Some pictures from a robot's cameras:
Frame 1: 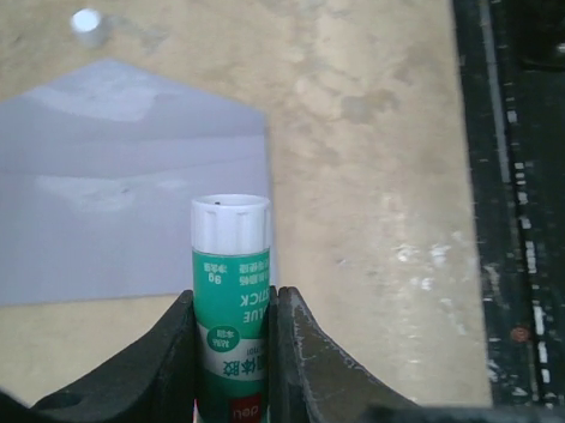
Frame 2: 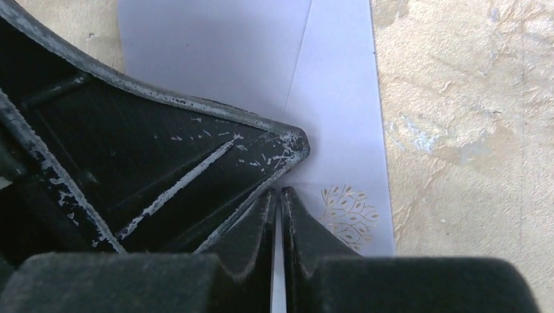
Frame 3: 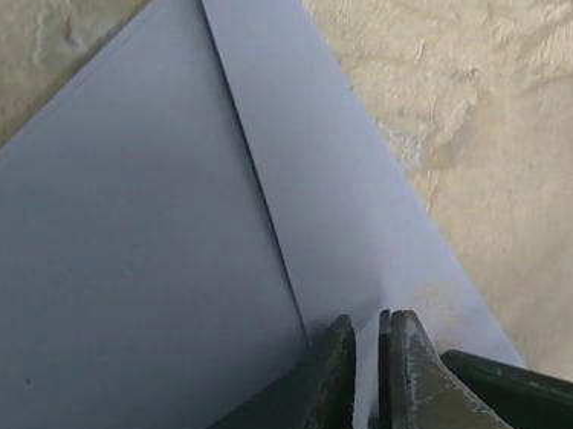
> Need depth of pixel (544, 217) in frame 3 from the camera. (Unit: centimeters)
Approx. 21.0 cm.
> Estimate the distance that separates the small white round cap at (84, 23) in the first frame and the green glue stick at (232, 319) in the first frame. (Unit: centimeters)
Approx. 33.1 cm.
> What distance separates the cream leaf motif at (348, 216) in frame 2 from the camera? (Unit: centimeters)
Approx. 15.2 cm.
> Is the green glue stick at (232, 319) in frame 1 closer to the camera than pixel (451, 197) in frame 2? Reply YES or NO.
YES.
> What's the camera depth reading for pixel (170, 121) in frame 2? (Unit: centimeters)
Approx. 10.2 cm.
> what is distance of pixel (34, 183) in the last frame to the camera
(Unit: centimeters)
Approx. 10.4 cm.
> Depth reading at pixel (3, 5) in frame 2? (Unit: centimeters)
Approx. 6.7 cm.
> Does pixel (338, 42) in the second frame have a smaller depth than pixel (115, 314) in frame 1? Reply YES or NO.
YES.
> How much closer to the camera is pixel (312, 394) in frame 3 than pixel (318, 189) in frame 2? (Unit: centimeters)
5.4 cm.
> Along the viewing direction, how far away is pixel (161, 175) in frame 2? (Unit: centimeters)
Approx. 10.5 cm.
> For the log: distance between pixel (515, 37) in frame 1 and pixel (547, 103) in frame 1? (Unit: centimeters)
Approx. 6.6 cm.
